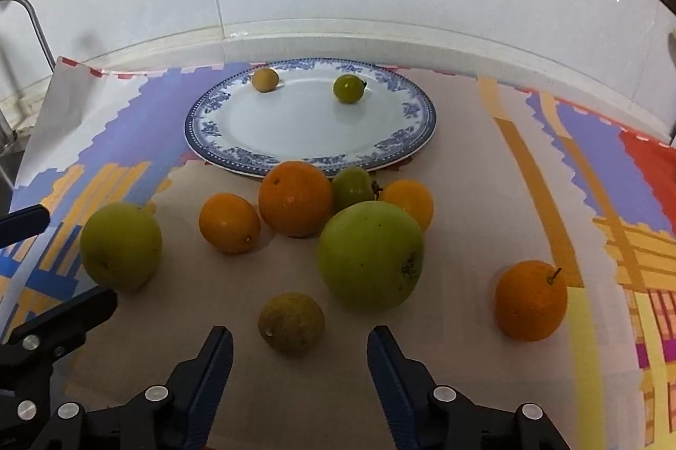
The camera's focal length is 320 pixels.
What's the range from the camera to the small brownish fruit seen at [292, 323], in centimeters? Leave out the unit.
12.5

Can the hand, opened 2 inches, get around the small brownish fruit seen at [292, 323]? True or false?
true

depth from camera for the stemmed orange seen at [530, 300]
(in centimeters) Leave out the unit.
11.4

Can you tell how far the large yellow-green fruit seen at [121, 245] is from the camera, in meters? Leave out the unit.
0.140

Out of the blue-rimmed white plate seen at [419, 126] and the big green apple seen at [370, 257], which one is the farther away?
blue-rimmed white plate

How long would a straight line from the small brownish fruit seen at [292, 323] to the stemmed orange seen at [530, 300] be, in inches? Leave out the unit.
4.3

